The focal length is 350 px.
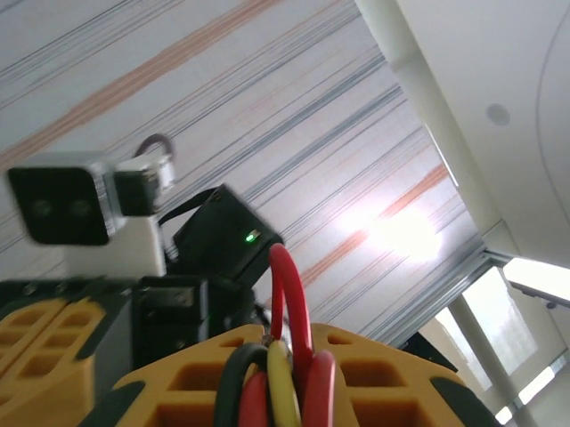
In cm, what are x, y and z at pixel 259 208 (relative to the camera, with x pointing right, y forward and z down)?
(-4.6, 73.2, -0.6)

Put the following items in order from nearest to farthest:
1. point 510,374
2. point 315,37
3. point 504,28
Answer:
point 315,37, point 504,28, point 510,374

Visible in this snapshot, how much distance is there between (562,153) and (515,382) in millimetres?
2041

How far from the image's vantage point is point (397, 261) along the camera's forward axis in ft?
2.75

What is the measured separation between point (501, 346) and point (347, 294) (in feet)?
8.49

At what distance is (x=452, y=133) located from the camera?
7.618 feet

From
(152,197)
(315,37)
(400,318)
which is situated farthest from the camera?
(400,318)

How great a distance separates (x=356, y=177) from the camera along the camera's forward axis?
0.78 m

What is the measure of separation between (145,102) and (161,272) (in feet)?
1.79

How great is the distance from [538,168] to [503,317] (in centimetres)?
130.5

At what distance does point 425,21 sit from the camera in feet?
6.42

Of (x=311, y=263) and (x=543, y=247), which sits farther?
(x=543, y=247)

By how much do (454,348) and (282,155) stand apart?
2513 mm

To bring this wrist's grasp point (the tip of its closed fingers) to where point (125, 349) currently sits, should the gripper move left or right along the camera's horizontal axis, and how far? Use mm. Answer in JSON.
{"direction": "left", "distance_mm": 67}

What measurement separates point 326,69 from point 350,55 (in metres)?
0.07

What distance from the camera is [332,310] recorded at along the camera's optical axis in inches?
31.82

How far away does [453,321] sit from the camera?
252.5cm

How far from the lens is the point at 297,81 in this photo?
721 millimetres

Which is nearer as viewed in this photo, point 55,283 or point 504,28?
point 55,283

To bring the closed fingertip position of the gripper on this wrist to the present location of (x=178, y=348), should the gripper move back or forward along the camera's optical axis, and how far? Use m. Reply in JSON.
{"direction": "forward", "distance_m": 0.079}

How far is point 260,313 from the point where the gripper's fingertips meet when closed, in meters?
0.25

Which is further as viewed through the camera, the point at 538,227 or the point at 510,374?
the point at 510,374

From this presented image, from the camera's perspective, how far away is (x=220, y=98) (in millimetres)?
683

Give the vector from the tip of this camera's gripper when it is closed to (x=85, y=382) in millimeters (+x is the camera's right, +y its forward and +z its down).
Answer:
(-67, 22, 23)

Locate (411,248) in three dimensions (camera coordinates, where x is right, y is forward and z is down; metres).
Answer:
(0.315, 0.843, 0.091)

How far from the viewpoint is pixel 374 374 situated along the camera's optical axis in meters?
0.07

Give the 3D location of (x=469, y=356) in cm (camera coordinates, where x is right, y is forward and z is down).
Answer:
(143.3, 261.4, 110.4)
